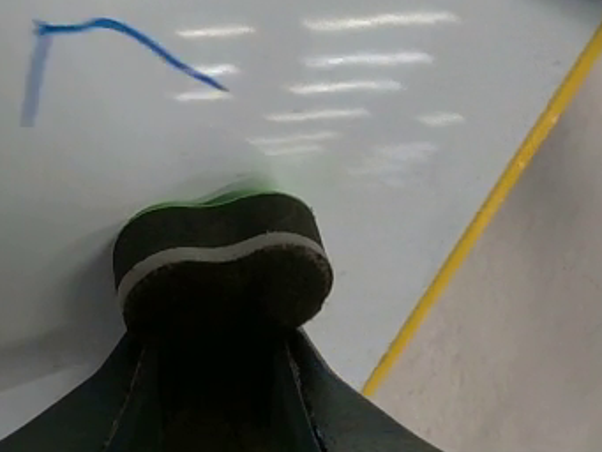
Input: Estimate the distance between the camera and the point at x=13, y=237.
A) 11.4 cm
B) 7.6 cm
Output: A
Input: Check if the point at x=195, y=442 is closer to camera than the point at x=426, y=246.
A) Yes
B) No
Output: A
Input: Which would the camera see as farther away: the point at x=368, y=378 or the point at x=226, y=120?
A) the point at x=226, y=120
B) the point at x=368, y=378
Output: B
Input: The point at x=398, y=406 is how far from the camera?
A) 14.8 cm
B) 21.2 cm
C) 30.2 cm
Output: C
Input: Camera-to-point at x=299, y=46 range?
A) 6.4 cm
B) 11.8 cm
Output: B
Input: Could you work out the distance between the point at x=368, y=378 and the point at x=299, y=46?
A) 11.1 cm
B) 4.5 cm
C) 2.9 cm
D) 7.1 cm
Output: A
